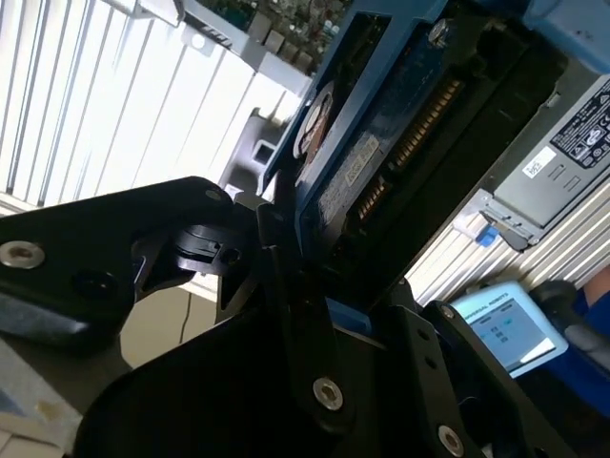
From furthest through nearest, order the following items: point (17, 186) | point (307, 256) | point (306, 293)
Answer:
point (17, 186) → point (307, 256) → point (306, 293)

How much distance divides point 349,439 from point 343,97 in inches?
4.41

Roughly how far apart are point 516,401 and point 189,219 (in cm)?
9.1

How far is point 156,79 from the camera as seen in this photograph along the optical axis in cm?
43.0

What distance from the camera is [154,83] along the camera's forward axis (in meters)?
0.432

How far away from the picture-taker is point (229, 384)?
0.065 metres

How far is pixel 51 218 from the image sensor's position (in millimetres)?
72

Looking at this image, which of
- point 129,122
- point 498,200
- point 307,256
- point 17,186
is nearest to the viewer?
point 307,256

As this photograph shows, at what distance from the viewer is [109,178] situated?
1.624ft

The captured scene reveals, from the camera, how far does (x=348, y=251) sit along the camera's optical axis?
102mm

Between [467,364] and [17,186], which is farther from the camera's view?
[17,186]

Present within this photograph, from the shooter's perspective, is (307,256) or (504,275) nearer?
(307,256)

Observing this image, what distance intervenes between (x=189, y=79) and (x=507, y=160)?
13.66 inches

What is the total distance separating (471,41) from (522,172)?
0.280 metres

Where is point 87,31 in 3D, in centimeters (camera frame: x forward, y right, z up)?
(40.4, -23.7, 21.8)

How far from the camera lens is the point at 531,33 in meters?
0.076

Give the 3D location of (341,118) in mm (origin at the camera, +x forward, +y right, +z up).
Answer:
(122, 12, 37)

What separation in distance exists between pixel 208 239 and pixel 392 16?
87 millimetres

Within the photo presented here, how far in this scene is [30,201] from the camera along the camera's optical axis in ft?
1.679

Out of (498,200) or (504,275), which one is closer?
(498,200)

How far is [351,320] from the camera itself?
10.2 cm

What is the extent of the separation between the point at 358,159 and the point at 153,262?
61 millimetres

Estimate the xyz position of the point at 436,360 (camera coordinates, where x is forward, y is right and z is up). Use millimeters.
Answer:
(88, 31, -30)
